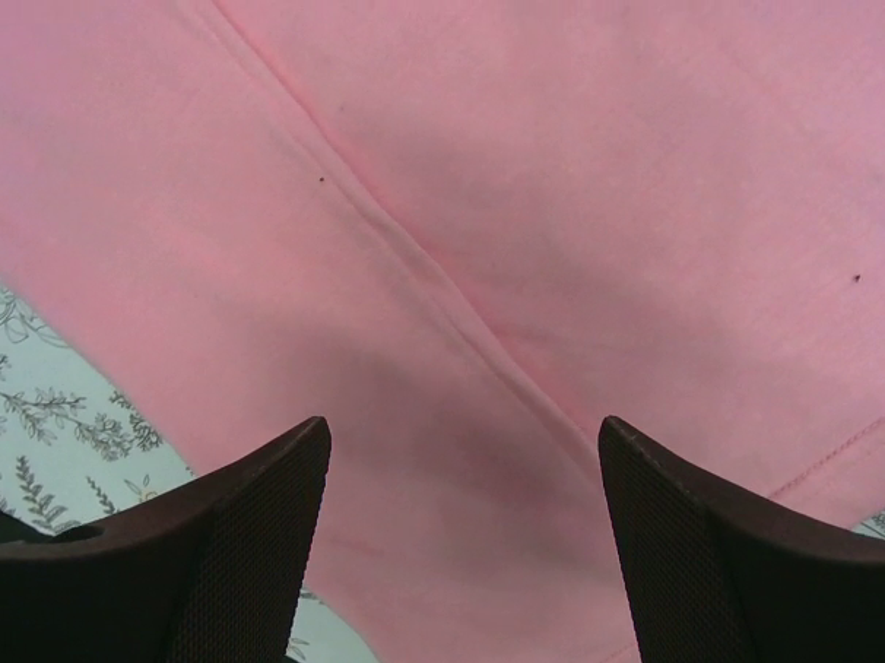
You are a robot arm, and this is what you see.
Q1. Within 0.05m, is the end effector aimed at the pink cloth at pixel (x=462, y=230)?
A1. Yes.

Q2. How far must the jaws travel forward to reach the level of the pink cloth at pixel (x=462, y=230)? Round it.
A2. 0.06m in the pointing direction.

